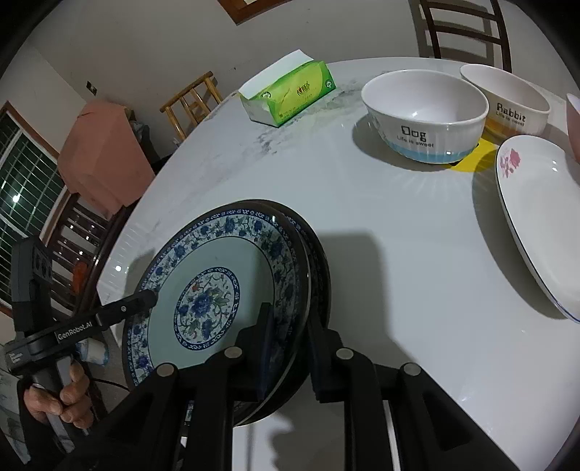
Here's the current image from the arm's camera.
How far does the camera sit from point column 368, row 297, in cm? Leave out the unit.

13.9

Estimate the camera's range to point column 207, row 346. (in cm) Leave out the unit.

15.2

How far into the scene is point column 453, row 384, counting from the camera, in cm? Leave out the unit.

8.6

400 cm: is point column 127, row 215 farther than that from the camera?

No.

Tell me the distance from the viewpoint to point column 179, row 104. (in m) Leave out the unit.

1.265

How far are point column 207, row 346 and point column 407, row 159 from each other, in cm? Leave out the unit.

23.6

